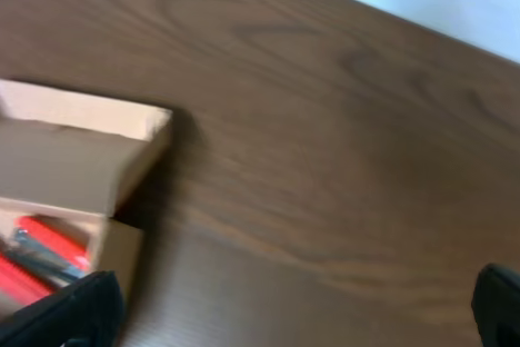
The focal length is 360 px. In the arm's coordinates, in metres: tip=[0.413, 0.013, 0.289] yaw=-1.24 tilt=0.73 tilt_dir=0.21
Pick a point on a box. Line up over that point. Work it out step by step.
Box: pixel (51, 150)
Going straight down, the gripper lands at: (264, 281)
Gap right in the picture ≈ -0.219 m
Gap up in the picture ≈ 0.123 m
Picture right, in the arm's axes = (cos(yaw), sin(yaw)) = (cos(-1.24), sin(-1.24)) = (0.325, -0.946)
Picture up, in the arm's axes = (-sin(yaw), cos(yaw)) = (0.946, 0.325)
Move = gap right × picture right + gap up × picture up = -0.219 × (0.325, -0.946) + 0.123 × (0.946, 0.325) = (0.045, 0.247) m
Target = tip + move = (0.413, 0.013) + (0.045, 0.247) = (0.458, 0.260) m
Length of the move = √(0.045² + 0.247²) = 0.251 m
Lined up already (within 0.02 m)? 0.251 ≥ 0.02, so no
